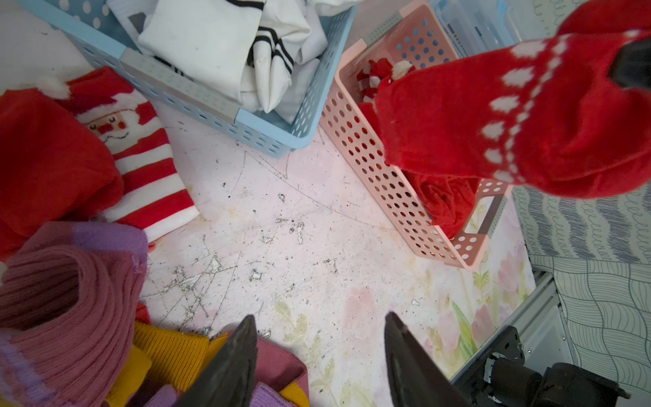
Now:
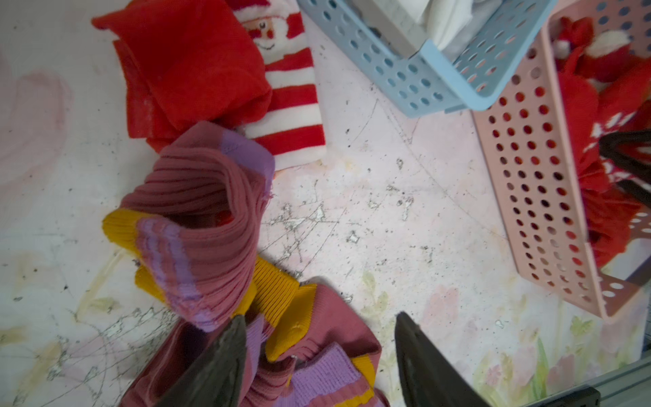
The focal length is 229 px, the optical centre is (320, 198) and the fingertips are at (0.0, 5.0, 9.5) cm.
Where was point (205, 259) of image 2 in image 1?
[48, 354]
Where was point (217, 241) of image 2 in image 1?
[54, 333]
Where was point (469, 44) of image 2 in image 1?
[306, 94]
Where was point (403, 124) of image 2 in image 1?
[275, 165]
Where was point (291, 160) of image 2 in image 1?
[164, 227]
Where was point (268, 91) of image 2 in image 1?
[115, 178]
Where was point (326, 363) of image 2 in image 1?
out of view
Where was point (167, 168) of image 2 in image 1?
[15, 277]
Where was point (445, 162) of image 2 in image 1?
[322, 184]
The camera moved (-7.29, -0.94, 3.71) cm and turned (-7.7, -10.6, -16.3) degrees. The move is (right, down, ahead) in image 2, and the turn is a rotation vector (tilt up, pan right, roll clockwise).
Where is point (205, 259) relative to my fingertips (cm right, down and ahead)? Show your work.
Match in image 1: (48, 354)
Lens distortion: small
With the camera's turn undone = (48, 354) rotated by (7.7, 10.6, 16.3) degrees = (122, 233)
Disparity in x = 122 - 205 = -83 px
Pixels from centre = 122 - 320 = -198 px
Depth = (focal length · move right - pixels from centre · move ahead) / disparity = (229 · (-7.29) - (-198) · 3.71) / (-83) = (-1669.41 - (-734.58)) / (-83) = -934.83 / (-83) = 11.3 cm
Right of the camera ≈ -5.7 cm
Down from the camera ≈ 2.8 cm
Offset = (right, down, depth) - fingertips = (-5.7, 2.8, 11.3) - (0.0, 5.0, 9.5) = (-5.7, -2.2, 1.8) cm
Between the fingers? no
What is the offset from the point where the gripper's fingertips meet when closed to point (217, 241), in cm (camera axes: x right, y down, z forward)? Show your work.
Match in image 1: (54, 333)
Lens distortion: small
With the camera's turn undone = (54, 333) rotated by (7.7, 10.6, 16.3) degrees = (128, 219)
Disparity in x = 128 - 217 = -89 px
Pixels from centre = 128 - 320 = -192 px
Depth = (focal length · move right - pixels from centre · move ahead) / disparity = (229 · (-7.29) - (-192) · 3.71) / (-89) = (-1669.41 - (-712.32)) / (-89) = -957.09 / (-89) = 10.8 cm
Right of the camera = (x - centre x) · depth / focal length = (217 - 320) · 10.8 / 229 = -4.9 cm
Down from the camera = (y - centre y) · depth / focal length = (241 - 198) · 10.8 / 229 = 2.0 cm
Offset = (right, down, depth) - fingertips = (-4.9, 2.0, 10.8) - (0.0, 5.0, 9.5) = (-4.9, -3.0, 1.3) cm
Between the fingers? no
